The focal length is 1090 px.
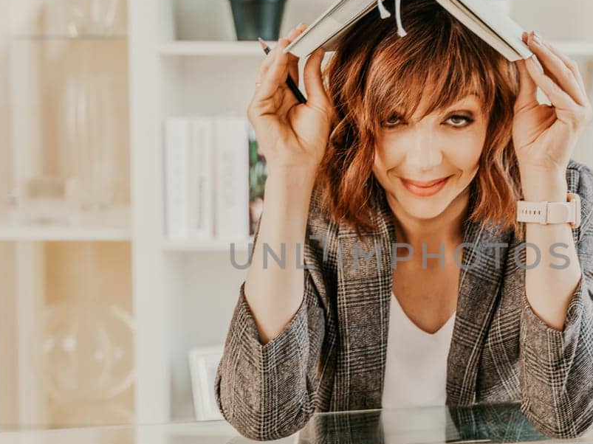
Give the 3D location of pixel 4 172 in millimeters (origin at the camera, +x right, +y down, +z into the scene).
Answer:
(-590, -100, 2285)

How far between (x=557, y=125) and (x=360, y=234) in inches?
11.6

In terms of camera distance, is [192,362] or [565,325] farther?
[192,362]

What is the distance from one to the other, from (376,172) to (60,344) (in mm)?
1152

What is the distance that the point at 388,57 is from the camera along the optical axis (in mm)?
1322

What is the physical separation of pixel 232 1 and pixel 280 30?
114 millimetres

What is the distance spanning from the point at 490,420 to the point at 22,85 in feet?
4.61

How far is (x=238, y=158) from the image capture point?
2.23 meters

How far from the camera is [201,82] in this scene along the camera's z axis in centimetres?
246

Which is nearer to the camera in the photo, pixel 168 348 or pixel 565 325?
pixel 565 325

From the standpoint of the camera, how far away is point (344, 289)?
4.59ft

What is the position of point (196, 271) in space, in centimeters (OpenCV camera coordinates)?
(-23, 11, 250)

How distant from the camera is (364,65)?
4.41 feet

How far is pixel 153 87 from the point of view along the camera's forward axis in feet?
7.26

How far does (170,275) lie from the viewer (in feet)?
7.70

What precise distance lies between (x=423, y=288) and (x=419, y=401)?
154 millimetres

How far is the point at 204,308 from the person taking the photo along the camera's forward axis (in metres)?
2.50

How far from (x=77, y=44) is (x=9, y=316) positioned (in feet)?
1.90

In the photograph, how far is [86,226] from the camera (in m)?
2.29

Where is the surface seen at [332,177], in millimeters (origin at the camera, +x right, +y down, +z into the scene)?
(47, -57, 1405)

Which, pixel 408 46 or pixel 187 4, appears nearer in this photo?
pixel 408 46
